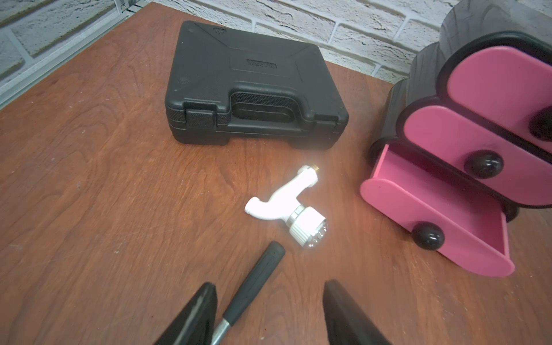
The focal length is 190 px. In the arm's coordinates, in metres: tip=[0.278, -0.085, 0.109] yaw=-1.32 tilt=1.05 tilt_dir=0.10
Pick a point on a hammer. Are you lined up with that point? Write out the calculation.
Hammer: at (256, 277)
Spot straight below the gripper: (246, 295)
Gap right in the image ≈ 0.009 m
Gap up in the image ≈ 0.013 m
Image right, in the arm's axes = (cos(yaw), sin(yaw)) = (cos(-1.32), sin(-1.32)) = (0.248, -0.969)
Image up, in the arm's axes = (-sin(yaw), cos(yaw)) = (0.969, 0.248)
Move = gap right × image right + gap up × image up = 0.009 × (0.248, -0.969) + 0.013 × (0.969, 0.248) = (0.015, -0.005) m
New position = tip + move = (0.278, -0.085) + (0.015, -0.005) = (0.293, -0.090) m
Distance to move = √(0.015² + (-0.005)²) = 0.016 m
Lined up (within 0.02 m)? 0.016 < 0.02, so yes
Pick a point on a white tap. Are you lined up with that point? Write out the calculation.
White tap: at (287, 206)
Spot straight below the gripper: (246, 295)
Gap right in the image ≈ 0.038 m
Gap up in the image ≈ 0.079 m
Image right, in the arm's axes = (cos(yaw), sin(yaw)) = (cos(-1.32), sin(-1.32)) = (0.248, -0.969)
Image up, in the arm's axes = (-sin(yaw), cos(yaw)) = (0.969, 0.248)
Move = gap right × image right + gap up × image up = 0.038 × (0.248, -0.969) + 0.079 × (0.969, 0.248) = (0.086, -0.017) m
New position = tip + move = (0.278, -0.085) + (0.086, -0.017) = (0.364, -0.102) m
Distance to move = √(0.086² + (-0.017)²) = 0.088 m
Lined up (within 0.02 m)? 0.088 ≥ 0.02, so no
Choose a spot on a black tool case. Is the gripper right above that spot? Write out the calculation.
Black tool case: at (254, 80)
Spot straight below the gripper: (246, 295)
Gap right in the image ≈ -0.012 m (as if seen from straight overhead; perspective puts the point's pixel right of the landing spot)
Gap up in the image ≈ 0.225 m
Image right, in the arm's axes = (cos(yaw), sin(yaw)) = (cos(-1.32), sin(-1.32)) = (0.248, -0.969)
Image up, in the arm's axes = (-sin(yaw), cos(yaw)) = (0.969, 0.248)
Move = gap right × image right + gap up × image up = -0.012 × (0.248, -0.969) + 0.225 × (0.969, 0.248) = (0.215, 0.067) m
New position = tip + move = (0.278, -0.085) + (0.215, 0.067) = (0.493, -0.018) m
Distance to move = √(0.215² + 0.067²) = 0.225 m
Lined up (within 0.02 m)? 0.225 ≥ 0.02, so no
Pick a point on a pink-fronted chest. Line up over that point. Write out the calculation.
Pink-fronted chest: at (492, 89)
Spot straight below the gripper: (246, 295)
Gap right in the image ≈ 0.201 m
Gap up in the image ≈ 0.152 m
Image right, in the arm's axes = (cos(yaw), sin(yaw)) = (cos(-1.32), sin(-1.32)) = (0.248, -0.969)
Image up, in the arm's axes = (-sin(yaw), cos(yaw)) = (0.969, 0.248)
Move = gap right × image right + gap up × image up = 0.201 × (0.248, -0.969) + 0.152 × (0.969, 0.248) = (0.197, -0.157) m
New position = tip + move = (0.278, -0.085) + (0.197, -0.157) = (0.475, -0.242) m
Distance to move = √(0.197² + (-0.157)²) = 0.252 m
Lined up before moving (within 0.02 m)? 0.252 ≥ 0.02, so no
